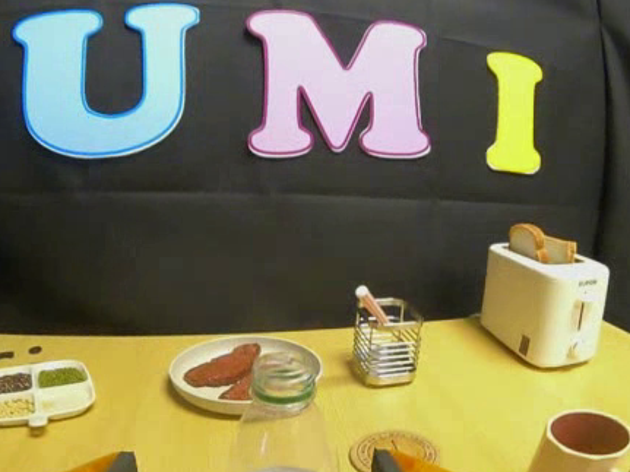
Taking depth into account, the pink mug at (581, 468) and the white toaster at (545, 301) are 14.7 inches apart.
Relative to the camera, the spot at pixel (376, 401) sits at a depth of 21.6 inches.
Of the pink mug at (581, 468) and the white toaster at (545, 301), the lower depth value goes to the pink mug.
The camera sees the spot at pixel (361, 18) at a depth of 33.3 inches.
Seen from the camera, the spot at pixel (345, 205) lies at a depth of 33.6 inches.
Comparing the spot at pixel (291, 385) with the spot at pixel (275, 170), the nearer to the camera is the spot at pixel (291, 385).
